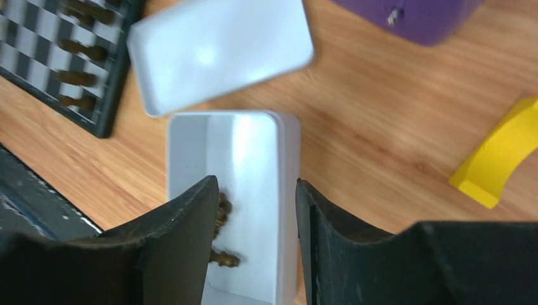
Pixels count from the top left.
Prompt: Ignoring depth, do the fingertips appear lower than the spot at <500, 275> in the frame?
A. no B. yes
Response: A. no

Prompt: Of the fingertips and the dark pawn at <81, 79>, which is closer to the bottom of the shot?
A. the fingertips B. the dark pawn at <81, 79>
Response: A. the fingertips

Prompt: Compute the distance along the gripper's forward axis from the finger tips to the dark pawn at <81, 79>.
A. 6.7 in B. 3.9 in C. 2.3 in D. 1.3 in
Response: A. 6.7 in

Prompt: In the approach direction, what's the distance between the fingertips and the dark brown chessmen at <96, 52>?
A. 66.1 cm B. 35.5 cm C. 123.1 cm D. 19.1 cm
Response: D. 19.1 cm

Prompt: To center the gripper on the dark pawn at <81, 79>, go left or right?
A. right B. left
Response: B. left

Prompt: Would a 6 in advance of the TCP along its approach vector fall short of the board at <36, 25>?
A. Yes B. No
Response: A. Yes

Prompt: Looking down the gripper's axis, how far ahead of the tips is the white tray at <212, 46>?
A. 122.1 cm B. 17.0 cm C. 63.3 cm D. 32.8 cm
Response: B. 17.0 cm

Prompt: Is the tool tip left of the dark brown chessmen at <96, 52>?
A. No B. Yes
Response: A. No

